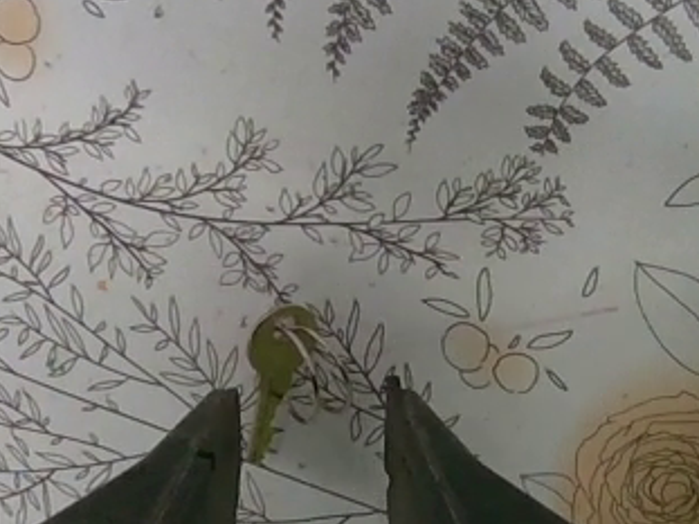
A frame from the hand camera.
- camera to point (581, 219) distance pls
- 15.7 cm
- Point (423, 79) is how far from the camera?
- 15.6 cm
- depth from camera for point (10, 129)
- 17.1 cm
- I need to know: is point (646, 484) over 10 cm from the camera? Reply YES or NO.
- YES
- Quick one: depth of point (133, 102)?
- 16.6 cm
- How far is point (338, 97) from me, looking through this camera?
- 16.0 cm
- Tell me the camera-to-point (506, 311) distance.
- 16.3 cm
